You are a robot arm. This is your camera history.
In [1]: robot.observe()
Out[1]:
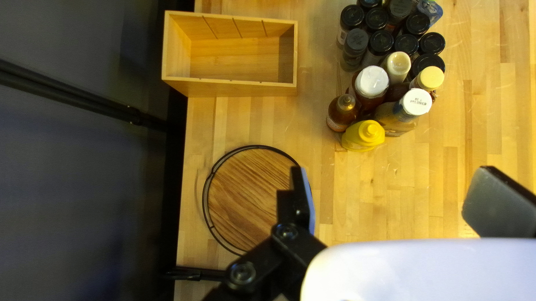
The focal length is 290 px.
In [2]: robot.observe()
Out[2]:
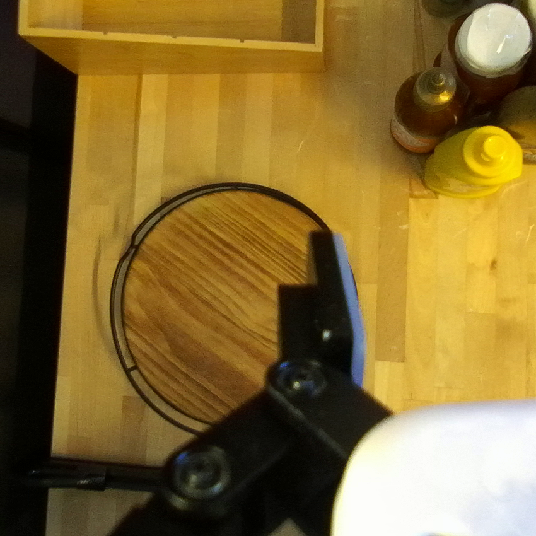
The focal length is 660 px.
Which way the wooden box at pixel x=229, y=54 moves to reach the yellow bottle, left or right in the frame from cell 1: right.
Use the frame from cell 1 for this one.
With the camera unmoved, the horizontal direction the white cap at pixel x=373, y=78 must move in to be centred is left.
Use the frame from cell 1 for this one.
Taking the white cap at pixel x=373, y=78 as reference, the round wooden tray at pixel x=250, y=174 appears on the left side in the photo.
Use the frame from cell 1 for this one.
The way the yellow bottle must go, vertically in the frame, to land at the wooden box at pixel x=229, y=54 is up.
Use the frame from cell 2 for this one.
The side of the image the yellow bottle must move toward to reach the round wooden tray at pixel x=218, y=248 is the left.
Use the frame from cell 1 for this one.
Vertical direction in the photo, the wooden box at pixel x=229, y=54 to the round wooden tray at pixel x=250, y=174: down.
